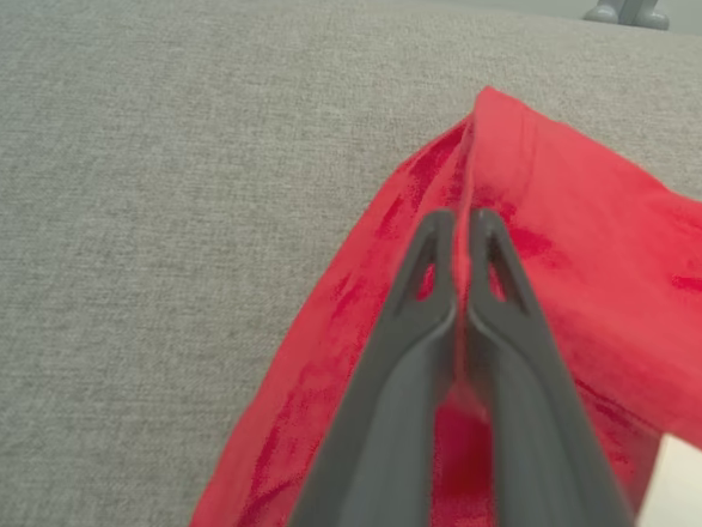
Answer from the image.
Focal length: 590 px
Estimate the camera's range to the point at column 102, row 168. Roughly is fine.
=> 0.20 meters
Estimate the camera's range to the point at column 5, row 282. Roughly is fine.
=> 0.17 meters
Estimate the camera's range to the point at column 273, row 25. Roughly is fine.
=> 0.27 meters
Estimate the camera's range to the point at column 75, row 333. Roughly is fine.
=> 0.16 meters
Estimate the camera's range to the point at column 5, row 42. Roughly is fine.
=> 0.24 meters
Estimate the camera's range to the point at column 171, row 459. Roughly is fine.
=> 0.15 meters
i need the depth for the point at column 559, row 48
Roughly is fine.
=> 0.28 meters
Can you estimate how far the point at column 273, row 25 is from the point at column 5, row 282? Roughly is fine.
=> 0.16 meters
